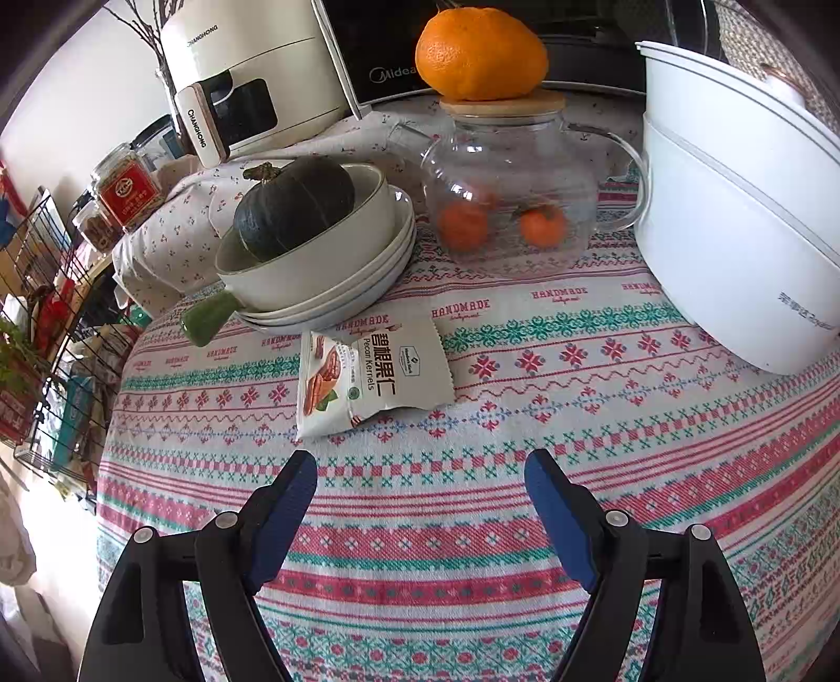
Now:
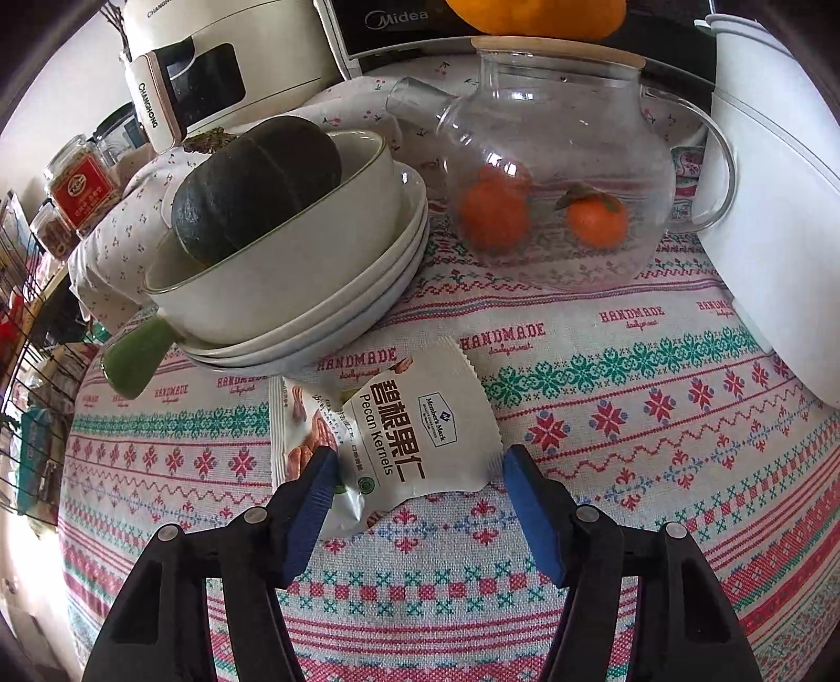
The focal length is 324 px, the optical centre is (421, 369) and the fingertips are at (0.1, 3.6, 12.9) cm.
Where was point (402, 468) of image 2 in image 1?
[381, 385]
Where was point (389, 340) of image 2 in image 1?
[384, 309]
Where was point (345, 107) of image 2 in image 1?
[358, 140]
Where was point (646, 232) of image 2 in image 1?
[579, 233]
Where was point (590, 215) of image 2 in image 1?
[535, 223]
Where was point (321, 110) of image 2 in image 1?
[340, 142]
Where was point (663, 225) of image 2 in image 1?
[591, 226]
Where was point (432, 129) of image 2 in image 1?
[418, 164]
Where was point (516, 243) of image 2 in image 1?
[477, 246]
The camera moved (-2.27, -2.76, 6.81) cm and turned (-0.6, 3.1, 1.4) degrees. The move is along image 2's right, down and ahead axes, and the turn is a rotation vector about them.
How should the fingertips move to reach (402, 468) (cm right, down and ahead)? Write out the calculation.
In image 1: (381, 385)
Lens distortion: small
With the camera's turn undone = (381, 385) rotated by (0.6, -3.1, -1.4) degrees = (363, 383)
Shift in y = 383 − 468 = -85 px
Pixels from centre = 383 − 369 = 14 px
Depth = (focal length × move down − pixels from centre × move ahead) / shift = (324 × (-2.76) − 14 × 6.81) / (-85) = (-894.24 − 95.34) / (-85) = -989.58 / (-85) = 11.6 cm
Right of the camera ≈ -0.7 cm
Down from the camera ≈ 3.7 cm
From the fingertips = (right, down, depth) − fingertips = (-0.7, 3.7, 11.6) − (0.1, 3.6, 12.9) = (-0.8, 0.1, -1.3) cm
Would the fingertips close on that exact spot? yes
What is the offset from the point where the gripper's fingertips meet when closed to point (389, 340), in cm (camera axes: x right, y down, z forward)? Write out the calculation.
In image 1: (384, 309)
Lens distortion: small
With the camera's turn undone = (384, 309) rotated by (0.6, -3.1, -1.4) degrees = (365, 306)
Shift in y = 306 − 340 = -34 px
Pixels from centre = 306 − 369 = -63 px
Depth = (focal length × move down − pixels from centre × move ahead) / shift = (324 × (-2.76) − (-63) × 6.81) / (-34) = (-894.24 − (-429.03)) / (-34) = -465.21 / (-34) = 13.7 cm
Right of the camera = (x − centre x) × depth / focal length = (389 − 421) × 13.7 / 324 = -1.4 cm
Down from the camera = (y − centre y) × depth / focal length = (340 − 369) × 13.7 / 324 = -1.2 cm
From the fingertips = (right, down, depth) − fingertips = (-1.4, -1.2, 13.7) − (0.1, 3.6, 12.9) = (-1.5, -4.8, 0.8) cm
Would the fingertips close on that exact spot? no
